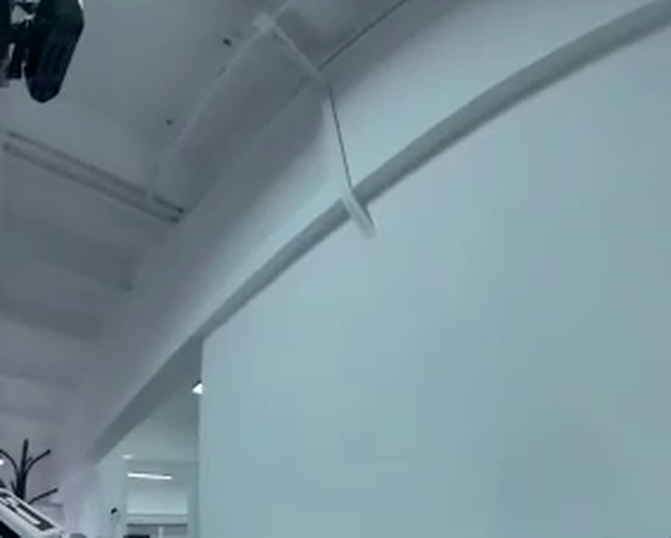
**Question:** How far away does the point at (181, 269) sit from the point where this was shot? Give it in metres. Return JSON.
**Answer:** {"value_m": 2.24}

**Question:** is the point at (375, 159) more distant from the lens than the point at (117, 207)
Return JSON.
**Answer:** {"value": false}

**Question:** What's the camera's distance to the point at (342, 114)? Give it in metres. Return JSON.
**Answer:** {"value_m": 1.50}

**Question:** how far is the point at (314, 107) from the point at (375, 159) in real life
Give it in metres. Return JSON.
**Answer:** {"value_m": 0.74}

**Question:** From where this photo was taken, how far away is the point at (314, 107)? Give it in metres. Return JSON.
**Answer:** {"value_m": 1.74}

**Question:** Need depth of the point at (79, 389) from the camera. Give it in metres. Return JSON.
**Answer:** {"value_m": 4.22}

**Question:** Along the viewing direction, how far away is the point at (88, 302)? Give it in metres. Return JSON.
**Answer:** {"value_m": 3.48}

